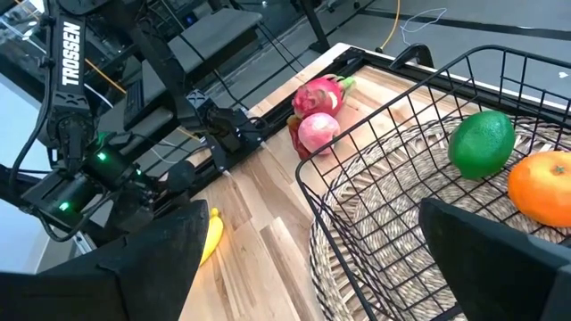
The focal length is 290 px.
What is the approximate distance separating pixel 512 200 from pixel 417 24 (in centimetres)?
249.6

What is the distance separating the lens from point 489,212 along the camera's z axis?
337mm

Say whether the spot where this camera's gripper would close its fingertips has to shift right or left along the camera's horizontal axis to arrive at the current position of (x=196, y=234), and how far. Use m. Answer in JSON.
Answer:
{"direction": "left", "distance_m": 0.041}

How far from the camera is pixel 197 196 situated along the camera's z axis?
0.659m

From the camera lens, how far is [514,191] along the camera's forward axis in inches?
12.08

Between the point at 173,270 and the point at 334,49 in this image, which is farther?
the point at 334,49

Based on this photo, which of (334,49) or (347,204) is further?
(334,49)

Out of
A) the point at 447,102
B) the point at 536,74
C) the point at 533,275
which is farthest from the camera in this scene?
the point at 536,74

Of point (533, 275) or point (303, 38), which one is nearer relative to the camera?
point (533, 275)

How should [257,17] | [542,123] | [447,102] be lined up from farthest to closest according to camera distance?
[257,17]
[447,102]
[542,123]

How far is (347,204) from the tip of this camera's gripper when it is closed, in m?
0.344

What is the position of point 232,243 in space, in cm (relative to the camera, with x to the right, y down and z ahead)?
(-10.4, 14.8, 50.7)

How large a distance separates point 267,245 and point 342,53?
1.694 ft

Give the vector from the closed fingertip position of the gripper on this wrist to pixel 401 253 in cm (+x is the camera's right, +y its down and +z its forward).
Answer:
(12.5, 9.7, 24.4)

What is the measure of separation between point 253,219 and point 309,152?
16.4 cm

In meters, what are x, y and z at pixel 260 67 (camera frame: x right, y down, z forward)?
(-0.360, -1.069, 3.317)

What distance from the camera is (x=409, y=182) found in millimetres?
417

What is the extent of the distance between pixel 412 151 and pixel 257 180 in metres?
0.300

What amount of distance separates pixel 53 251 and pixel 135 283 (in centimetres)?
356.3

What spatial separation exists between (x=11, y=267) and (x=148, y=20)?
3.084 meters

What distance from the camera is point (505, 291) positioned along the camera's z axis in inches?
2.73

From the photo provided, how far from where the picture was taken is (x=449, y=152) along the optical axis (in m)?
0.370

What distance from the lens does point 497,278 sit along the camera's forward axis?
0.235 ft

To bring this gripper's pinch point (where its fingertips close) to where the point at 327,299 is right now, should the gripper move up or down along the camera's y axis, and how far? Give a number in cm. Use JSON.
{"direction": "down", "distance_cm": 15.7}

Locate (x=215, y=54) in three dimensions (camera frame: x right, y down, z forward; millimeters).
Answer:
(-237, -329, 897)

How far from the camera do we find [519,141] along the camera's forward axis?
1.229 ft

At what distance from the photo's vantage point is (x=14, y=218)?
101.82 inches
